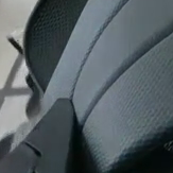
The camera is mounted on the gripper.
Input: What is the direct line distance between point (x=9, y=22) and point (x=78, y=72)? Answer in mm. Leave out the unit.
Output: 2953
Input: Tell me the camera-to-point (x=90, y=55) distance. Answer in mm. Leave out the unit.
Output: 104
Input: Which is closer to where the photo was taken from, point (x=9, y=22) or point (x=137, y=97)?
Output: point (x=137, y=97)
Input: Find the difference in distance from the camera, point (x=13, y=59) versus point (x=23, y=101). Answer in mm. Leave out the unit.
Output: 356
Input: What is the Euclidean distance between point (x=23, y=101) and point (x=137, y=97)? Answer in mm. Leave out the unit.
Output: 2145
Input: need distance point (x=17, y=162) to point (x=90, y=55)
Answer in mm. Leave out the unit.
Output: 47
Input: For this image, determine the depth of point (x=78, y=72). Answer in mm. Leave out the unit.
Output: 106
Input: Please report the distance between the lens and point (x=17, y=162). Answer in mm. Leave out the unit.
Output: 66
